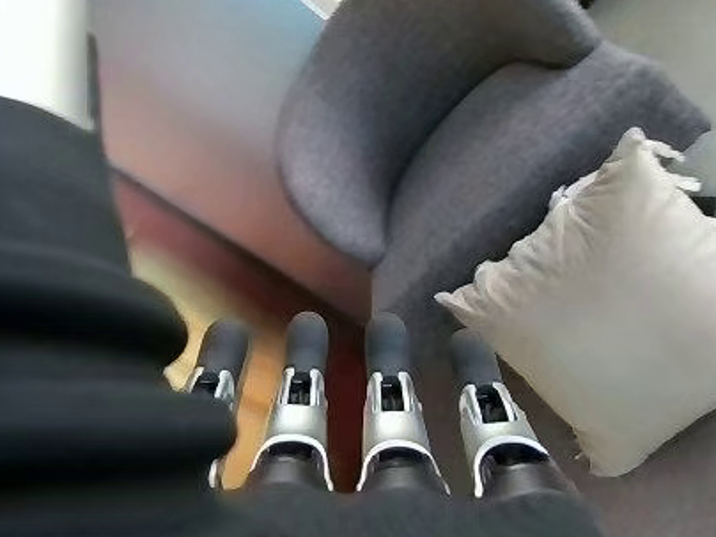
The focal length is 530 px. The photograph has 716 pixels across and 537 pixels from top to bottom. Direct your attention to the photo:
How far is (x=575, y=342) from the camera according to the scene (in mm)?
817

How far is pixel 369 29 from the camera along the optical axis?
50.38 inches

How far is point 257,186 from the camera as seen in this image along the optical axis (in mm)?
1669

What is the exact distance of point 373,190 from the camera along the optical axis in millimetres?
1211

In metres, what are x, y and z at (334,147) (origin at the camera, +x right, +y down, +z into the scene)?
(-0.059, -0.285, 1.237)

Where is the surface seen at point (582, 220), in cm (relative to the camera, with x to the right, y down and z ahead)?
(32.0, -6.9, 78.1)

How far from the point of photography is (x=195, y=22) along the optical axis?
1404 mm

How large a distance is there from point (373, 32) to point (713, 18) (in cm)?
84.3

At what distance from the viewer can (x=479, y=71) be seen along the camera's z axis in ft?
4.124

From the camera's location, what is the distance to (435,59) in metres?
1.267

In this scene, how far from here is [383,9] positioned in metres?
1.249

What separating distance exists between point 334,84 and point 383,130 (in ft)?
0.562

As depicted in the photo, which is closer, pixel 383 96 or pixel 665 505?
pixel 665 505

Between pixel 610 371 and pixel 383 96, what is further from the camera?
pixel 383 96

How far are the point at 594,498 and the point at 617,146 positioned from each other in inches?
22.45

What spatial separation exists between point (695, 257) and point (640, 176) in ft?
0.422

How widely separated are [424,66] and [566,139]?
56.1cm

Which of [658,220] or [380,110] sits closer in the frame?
[658,220]

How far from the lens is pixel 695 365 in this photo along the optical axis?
0.766 m

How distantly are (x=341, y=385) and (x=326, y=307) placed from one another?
36.2 centimetres

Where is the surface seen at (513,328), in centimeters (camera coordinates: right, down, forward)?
(24.7, 9.7, 86.8)
